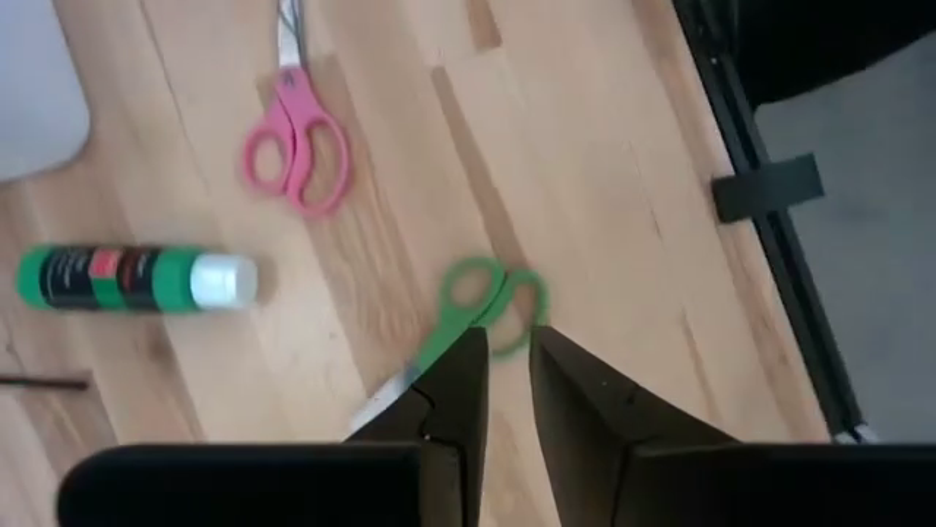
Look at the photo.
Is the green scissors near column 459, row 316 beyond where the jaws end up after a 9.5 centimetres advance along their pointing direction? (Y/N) Y
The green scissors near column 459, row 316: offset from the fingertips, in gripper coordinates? 1.6 centimetres to the left; 5.4 centimetres down; 12.9 centimetres forward
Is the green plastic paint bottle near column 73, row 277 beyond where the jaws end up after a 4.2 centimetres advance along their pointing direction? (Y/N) Y
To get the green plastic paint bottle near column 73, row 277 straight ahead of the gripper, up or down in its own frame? down
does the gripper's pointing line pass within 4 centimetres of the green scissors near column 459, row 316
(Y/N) N
